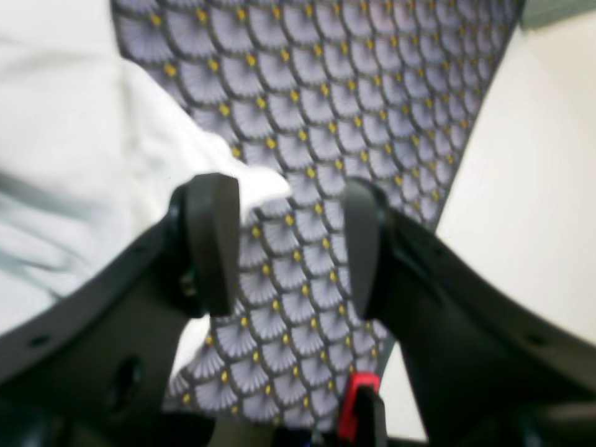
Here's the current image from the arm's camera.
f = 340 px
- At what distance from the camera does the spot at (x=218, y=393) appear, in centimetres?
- ~23.2 cm.
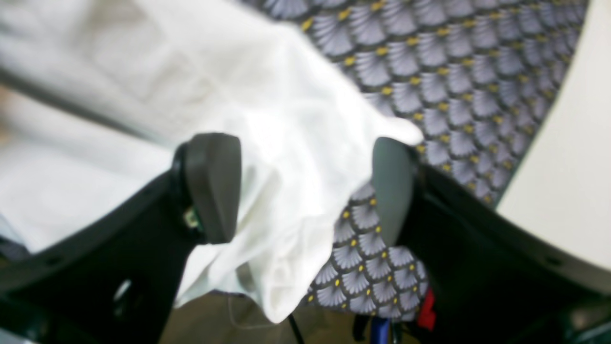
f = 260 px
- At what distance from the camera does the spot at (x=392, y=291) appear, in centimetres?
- ~25.7 cm.
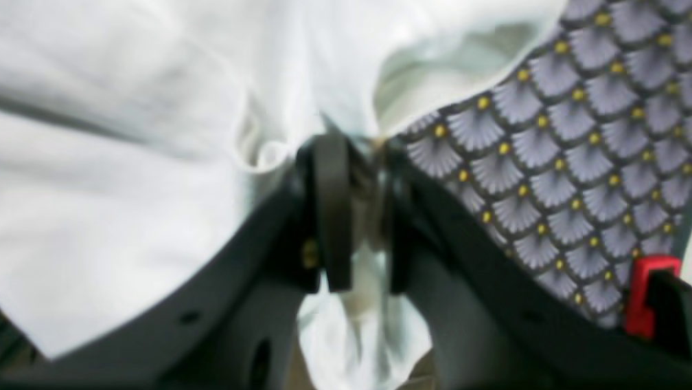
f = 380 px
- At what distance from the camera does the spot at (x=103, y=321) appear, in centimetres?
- ~16.9 cm.
